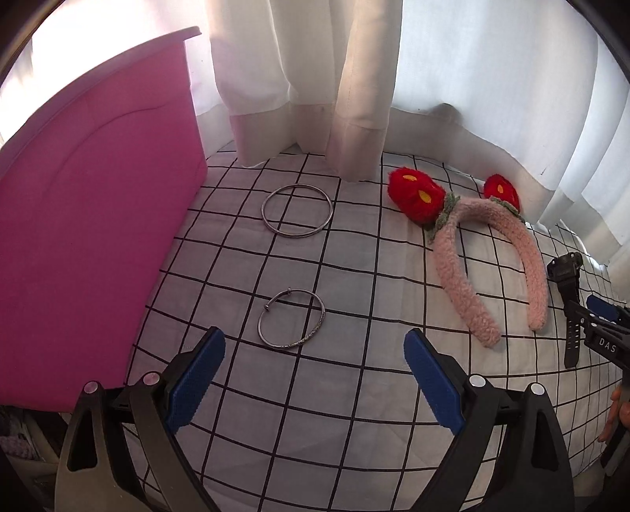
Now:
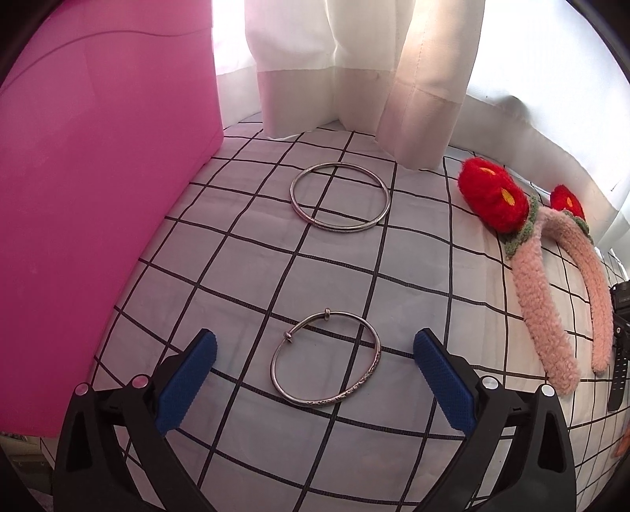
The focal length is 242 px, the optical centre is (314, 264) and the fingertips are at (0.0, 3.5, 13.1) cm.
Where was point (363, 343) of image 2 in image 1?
[314, 307]
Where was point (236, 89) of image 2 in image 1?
[213, 124]
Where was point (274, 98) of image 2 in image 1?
[244, 136]
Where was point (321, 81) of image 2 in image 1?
[279, 117]
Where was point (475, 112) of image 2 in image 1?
[411, 123]
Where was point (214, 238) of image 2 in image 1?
[212, 249]
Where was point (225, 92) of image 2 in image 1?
[204, 129]
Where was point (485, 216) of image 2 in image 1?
[408, 213]
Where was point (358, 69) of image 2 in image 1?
[307, 105]
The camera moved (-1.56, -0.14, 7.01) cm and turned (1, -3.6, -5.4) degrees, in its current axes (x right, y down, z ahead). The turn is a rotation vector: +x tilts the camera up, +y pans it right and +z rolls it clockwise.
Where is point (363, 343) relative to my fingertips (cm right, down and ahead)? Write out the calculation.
Match in image 1: (314, 307)
Lens distortion: too large to triangulate
Depth by eye ≈ 10.8 cm
Right of the camera ≈ 2.3 cm
Down from the camera ≈ 3.7 cm
Offset = (right, down, depth) - fingertips = (2.3, 3.7, 10.8) - (0.0, 3.5, 13.1) = (2.3, 0.2, -2.3) cm
Between the fingers? maybe
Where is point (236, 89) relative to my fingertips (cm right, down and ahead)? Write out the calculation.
Match in image 1: (213, 124)
Lens distortion: too large to triangulate
Depth by eye ≈ 20.3 cm
Right of the camera ≈ -8.5 cm
Down from the camera ≈ -19.0 cm
Offset = (right, down, depth) - fingertips = (-8.5, -19.0, 20.3) - (0.0, 3.5, 13.1) = (-8.5, -22.5, 7.2) cm
Between the fingers? no
